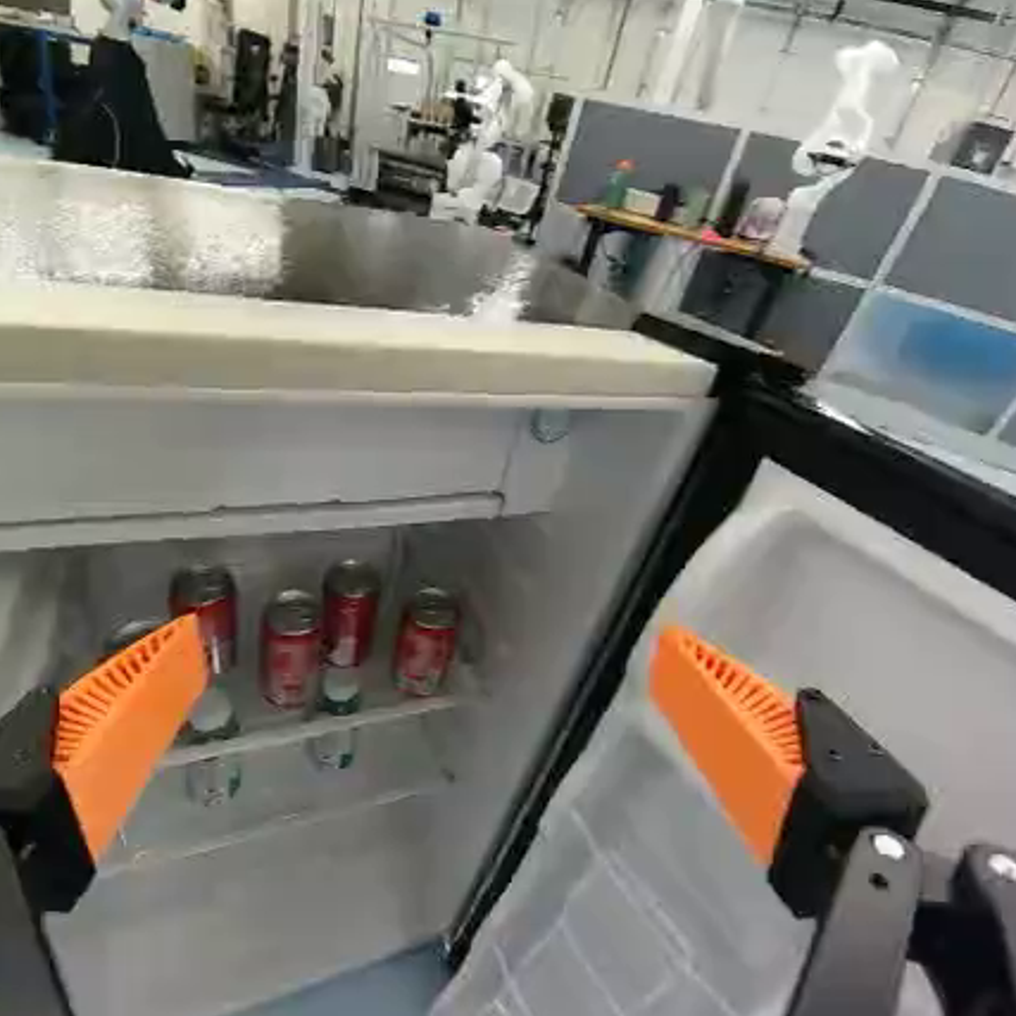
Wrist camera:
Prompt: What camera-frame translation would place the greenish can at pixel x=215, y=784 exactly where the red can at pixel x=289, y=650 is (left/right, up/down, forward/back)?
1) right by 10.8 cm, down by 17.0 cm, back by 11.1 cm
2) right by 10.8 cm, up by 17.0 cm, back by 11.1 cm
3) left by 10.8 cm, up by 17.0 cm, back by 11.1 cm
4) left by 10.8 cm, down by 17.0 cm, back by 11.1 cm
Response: 2) right by 10.8 cm, up by 17.0 cm, back by 11.1 cm

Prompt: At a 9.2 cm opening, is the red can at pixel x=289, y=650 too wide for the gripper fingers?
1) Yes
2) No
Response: 2) No

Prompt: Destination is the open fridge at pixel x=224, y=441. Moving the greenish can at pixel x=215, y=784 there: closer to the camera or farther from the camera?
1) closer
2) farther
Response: 1) closer

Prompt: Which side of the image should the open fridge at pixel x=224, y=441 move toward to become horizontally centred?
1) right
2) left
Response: 1) right

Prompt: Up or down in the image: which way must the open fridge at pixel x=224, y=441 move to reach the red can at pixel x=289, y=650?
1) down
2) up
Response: 1) down

